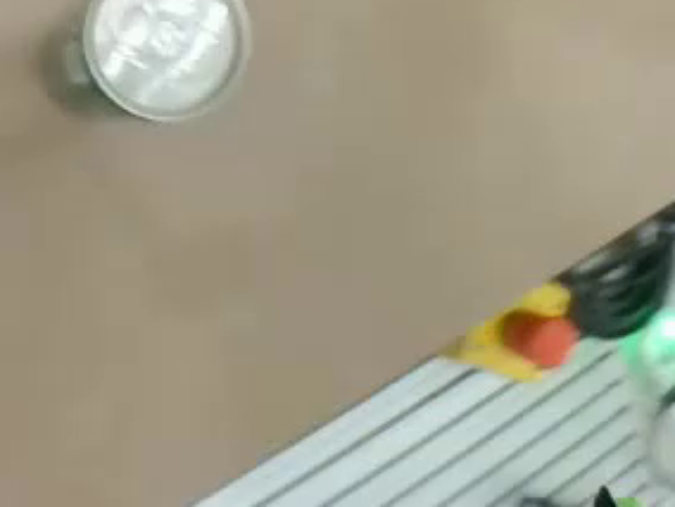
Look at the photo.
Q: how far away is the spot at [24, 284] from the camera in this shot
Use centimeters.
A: 37.7 centimeters.
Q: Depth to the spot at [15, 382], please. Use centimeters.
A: 38.0 centimeters.
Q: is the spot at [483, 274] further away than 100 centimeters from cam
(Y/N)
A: N.
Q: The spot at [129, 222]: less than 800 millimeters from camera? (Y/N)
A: Y.
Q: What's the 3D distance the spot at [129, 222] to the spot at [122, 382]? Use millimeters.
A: 77 millimeters.
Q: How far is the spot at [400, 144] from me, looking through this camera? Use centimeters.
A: 45.0 centimeters.
